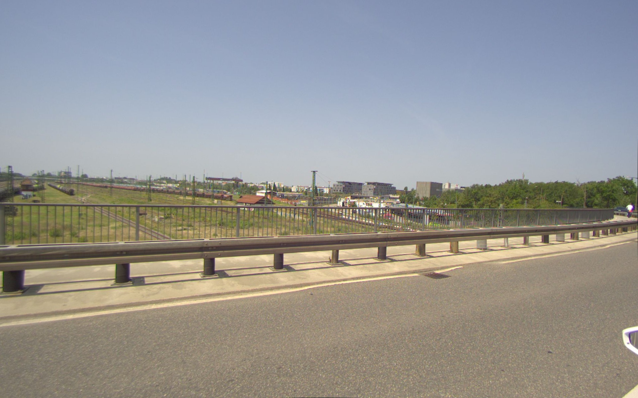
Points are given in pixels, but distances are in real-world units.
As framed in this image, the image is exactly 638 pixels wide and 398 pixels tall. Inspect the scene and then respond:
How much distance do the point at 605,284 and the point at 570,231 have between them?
8716 mm

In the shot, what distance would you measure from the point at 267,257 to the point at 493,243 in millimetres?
7518

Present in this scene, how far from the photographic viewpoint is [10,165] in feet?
170

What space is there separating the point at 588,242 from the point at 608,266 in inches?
202

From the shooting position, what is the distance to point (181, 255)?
5.33 metres

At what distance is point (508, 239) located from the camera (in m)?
11.6

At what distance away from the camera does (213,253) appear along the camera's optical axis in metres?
5.55

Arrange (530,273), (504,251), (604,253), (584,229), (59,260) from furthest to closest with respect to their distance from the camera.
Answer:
(584,229) > (604,253) > (504,251) > (530,273) > (59,260)

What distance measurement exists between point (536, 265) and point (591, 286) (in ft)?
6.64

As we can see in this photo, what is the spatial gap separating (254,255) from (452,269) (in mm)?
4391

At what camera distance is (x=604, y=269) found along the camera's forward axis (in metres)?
7.57

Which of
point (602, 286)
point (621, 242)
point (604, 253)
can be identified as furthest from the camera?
point (621, 242)

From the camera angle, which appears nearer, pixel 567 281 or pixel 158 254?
pixel 158 254

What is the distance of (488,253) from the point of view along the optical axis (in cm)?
907

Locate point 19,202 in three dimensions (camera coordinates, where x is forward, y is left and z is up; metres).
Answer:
(6.63, 6.12, -0.02)

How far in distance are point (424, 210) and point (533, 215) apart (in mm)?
9233

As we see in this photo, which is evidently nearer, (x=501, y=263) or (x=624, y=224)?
(x=501, y=263)

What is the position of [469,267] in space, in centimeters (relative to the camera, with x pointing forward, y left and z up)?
(772, -350, -151)

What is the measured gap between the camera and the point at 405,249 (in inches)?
350

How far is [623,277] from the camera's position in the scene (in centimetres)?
692

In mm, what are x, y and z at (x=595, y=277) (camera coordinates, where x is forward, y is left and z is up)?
(6829, -5713, -1522)

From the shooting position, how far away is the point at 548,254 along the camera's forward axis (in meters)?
9.51

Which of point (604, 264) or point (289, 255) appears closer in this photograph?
point (289, 255)
